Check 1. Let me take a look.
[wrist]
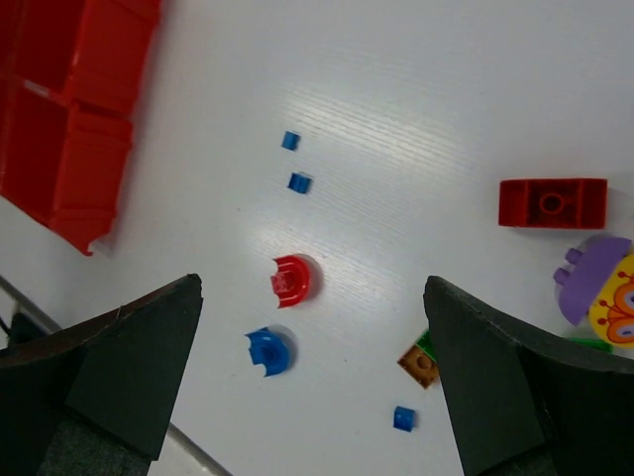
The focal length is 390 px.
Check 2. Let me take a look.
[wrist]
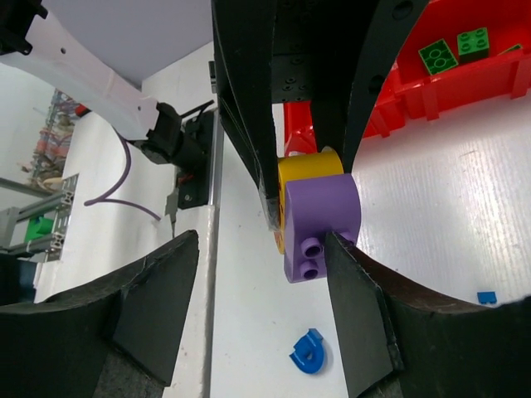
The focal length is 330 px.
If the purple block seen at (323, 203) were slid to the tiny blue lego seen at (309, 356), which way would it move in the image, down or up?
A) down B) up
A
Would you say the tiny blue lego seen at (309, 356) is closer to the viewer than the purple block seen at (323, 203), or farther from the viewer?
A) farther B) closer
A
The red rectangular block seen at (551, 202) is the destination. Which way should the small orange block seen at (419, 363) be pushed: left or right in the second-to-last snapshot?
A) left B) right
B
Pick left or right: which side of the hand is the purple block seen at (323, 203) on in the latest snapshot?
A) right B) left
A
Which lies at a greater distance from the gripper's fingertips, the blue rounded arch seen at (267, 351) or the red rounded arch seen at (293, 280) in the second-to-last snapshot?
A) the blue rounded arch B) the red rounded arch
A
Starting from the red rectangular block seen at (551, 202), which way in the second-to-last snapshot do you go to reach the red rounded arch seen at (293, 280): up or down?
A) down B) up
A
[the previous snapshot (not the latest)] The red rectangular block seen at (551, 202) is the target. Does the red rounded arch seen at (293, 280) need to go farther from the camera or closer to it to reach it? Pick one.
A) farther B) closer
B
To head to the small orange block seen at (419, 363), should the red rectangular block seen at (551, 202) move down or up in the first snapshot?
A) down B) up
A
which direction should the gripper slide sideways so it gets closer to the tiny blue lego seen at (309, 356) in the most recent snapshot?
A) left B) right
B
